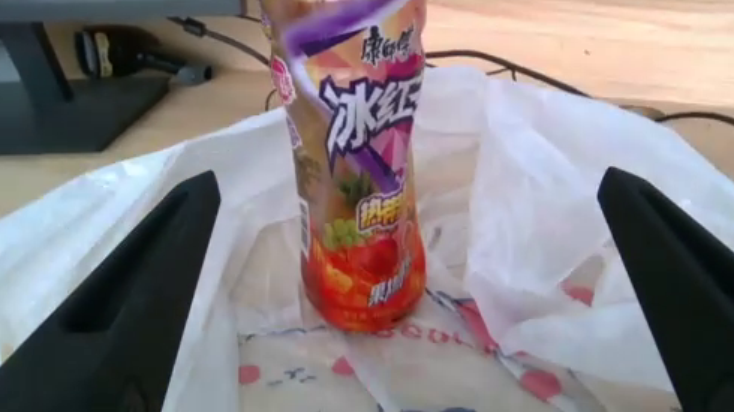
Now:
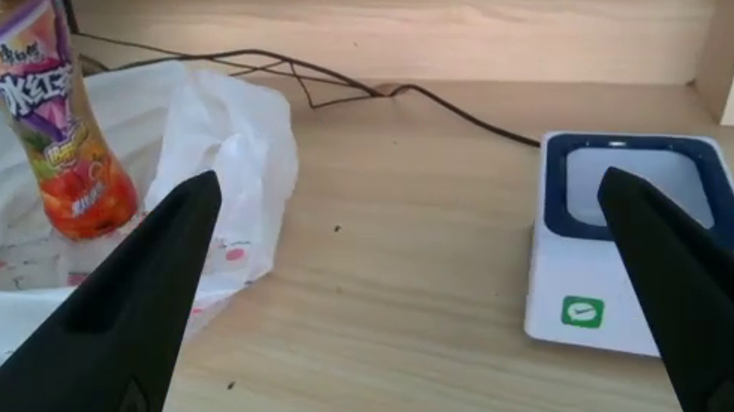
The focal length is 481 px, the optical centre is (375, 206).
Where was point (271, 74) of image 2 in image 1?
hidden
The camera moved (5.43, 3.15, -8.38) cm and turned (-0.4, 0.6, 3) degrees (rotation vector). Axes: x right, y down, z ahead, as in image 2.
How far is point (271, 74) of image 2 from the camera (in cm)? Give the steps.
Same point in image 1: hidden, so can't triangulate
Depth by eye ≈ 69.0 cm
